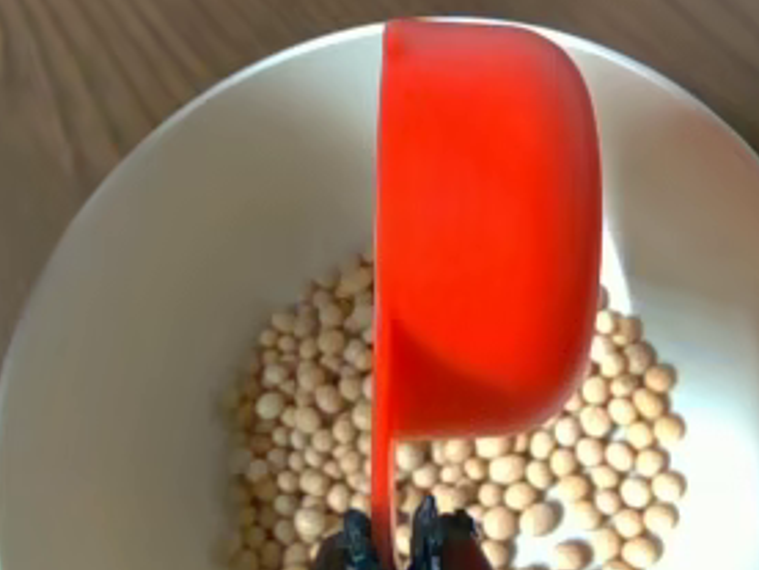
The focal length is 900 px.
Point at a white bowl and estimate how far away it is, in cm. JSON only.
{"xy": [232, 207], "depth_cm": 22.2}
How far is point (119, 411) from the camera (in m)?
0.21
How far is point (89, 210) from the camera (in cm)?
20.4
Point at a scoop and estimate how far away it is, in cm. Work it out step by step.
Position in the image: (488, 166)
Edges: (376, 288), (594, 293)
Span in pixels = √((594 - 376)² + (293 - 288)²) = 218 px
Physical span ≈ 2.6 cm
Depth = focal length × physical span / span in pixels = 900 × 2.6 / 218 = 10.7 cm
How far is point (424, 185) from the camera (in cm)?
10.1
